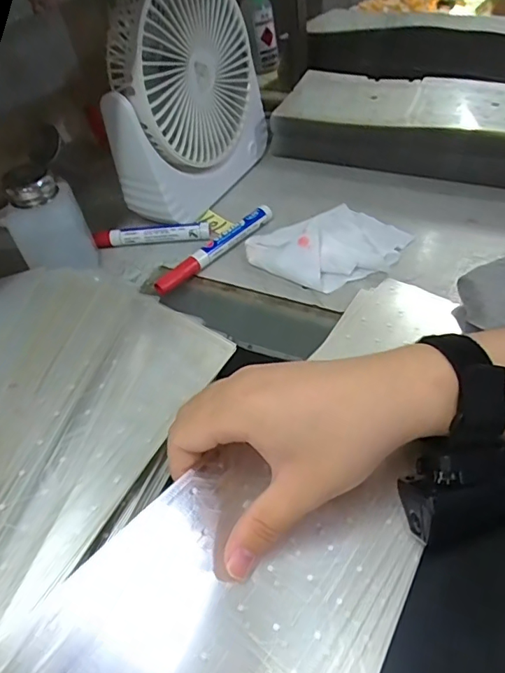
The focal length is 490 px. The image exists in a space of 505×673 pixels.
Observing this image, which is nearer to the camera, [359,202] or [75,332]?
[75,332]

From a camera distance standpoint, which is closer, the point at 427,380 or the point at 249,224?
the point at 427,380

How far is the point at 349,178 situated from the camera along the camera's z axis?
52.8 centimetres

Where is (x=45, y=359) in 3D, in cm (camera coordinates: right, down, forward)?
(-13.4, 1.5, 32.5)

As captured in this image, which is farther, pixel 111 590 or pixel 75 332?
pixel 75 332

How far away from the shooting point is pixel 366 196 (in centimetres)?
49.9

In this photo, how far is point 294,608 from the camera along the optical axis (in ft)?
0.80

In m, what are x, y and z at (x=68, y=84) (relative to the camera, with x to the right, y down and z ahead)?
(-0.242, -0.334, 0.651)

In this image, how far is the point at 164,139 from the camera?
1.423 ft

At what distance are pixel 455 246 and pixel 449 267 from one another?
29mm

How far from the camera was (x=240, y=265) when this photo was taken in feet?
1.48

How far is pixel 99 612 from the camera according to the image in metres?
0.23

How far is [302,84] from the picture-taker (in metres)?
0.58

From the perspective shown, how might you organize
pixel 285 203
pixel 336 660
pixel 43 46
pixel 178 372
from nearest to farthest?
pixel 336 660 < pixel 178 372 < pixel 285 203 < pixel 43 46

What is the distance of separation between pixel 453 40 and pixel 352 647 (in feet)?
2.02

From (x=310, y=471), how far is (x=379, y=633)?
82mm

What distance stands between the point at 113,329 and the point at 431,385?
0.21 m

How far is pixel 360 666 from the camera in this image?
8.95 inches

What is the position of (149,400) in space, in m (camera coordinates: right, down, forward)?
(-0.066, 0.041, 0.318)

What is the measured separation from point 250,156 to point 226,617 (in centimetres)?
46.7

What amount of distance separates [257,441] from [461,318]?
208mm

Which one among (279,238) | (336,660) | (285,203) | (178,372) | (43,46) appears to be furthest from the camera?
(43,46)

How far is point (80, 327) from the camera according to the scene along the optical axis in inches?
13.48
